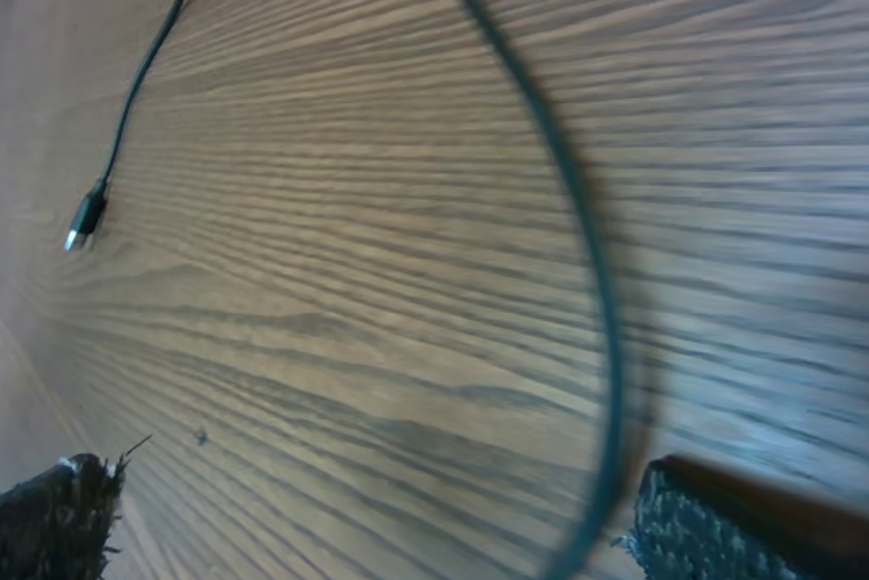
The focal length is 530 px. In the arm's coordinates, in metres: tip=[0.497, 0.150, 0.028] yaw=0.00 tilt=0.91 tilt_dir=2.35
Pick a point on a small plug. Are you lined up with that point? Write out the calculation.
Small plug: pixel (90, 205)
Spot straight below the gripper: (494, 462)
Error right in the picture ≈ -0.289 m
Error up in the picture ≈ 0.127 m
Picture right, in the arm's axes = (cos(yaw), sin(yaw)) = (cos(0.00), sin(0.00)) = (1.000, 0.000)
Picture up, in the arm's axes = (-sin(yaw), cos(yaw)) = (0.000, 1.000)
Move = error right * picture right + error up * picture up = -0.289 * (1.000, 0.000) + 0.127 * (0.000, 1.000) = (-0.289, 0.127) m
Goal = tip + move = (0.497, 0.150) + (-0.289, 0.127) = (0.208, 0.277) m
Distance to move = sqrt((-0.289)^2 + 0.127^2) = 0.316 m
Lined up (within 0.02 m)? 0.316 >= 0.02, so no
